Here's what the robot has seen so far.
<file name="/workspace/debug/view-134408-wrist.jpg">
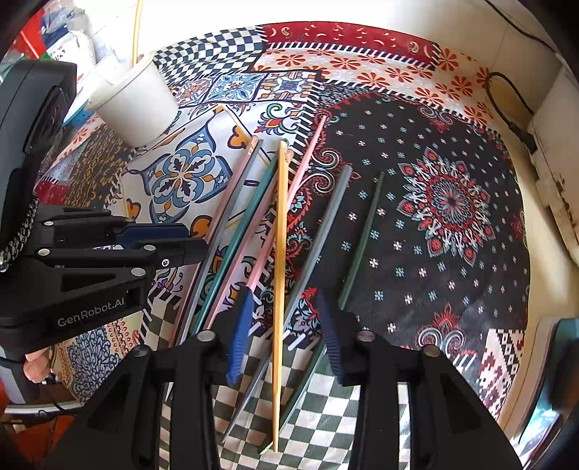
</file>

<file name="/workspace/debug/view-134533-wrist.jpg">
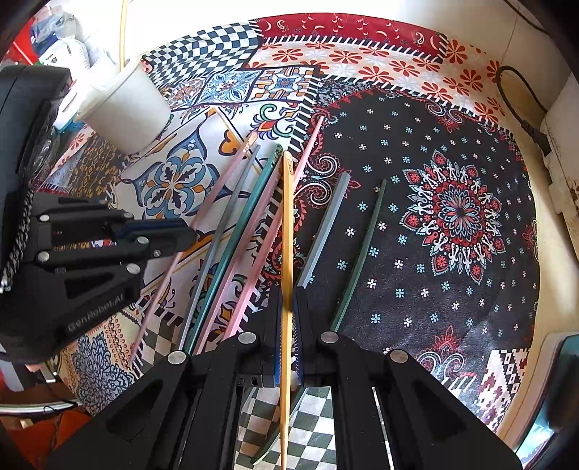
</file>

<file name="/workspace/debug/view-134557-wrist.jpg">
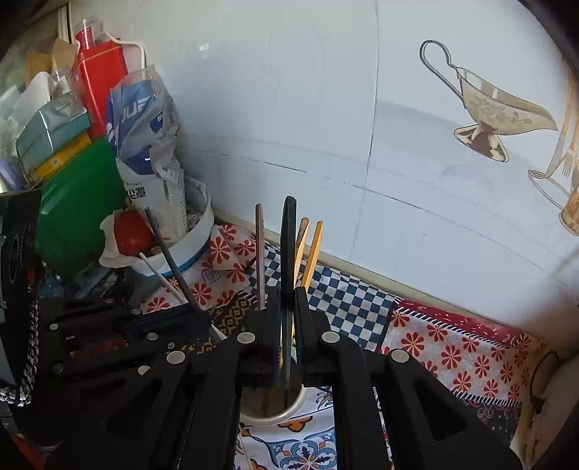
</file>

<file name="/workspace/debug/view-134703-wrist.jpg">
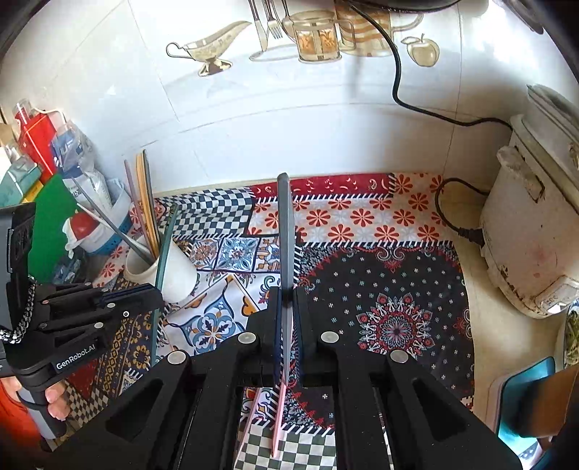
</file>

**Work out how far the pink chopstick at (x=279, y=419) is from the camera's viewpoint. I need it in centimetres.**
19.5

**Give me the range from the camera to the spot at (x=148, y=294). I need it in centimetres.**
15.5

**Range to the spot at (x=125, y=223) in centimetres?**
43.2

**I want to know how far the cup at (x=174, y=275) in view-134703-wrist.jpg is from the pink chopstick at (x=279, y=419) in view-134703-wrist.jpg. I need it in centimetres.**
24.0

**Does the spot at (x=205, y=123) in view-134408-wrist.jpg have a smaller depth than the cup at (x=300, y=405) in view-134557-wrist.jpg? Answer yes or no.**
no

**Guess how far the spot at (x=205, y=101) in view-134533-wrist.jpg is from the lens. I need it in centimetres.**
20.7

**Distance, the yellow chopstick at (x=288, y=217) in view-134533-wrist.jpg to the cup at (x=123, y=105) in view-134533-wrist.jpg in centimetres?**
20.0

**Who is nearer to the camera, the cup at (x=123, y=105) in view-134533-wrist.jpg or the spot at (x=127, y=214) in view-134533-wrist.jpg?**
spot at (x=127, y=214) in view-134533-wrist.jpg

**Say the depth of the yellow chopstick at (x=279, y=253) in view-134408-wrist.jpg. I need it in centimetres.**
14.4

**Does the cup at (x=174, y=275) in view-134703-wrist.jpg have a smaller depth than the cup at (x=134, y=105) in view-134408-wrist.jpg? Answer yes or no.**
no

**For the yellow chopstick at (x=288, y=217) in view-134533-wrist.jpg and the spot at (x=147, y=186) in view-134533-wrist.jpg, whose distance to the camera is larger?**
spot at (x=147, y=186) in view-134533-wrist.jpg

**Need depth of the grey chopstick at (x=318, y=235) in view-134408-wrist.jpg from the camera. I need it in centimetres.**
15.1

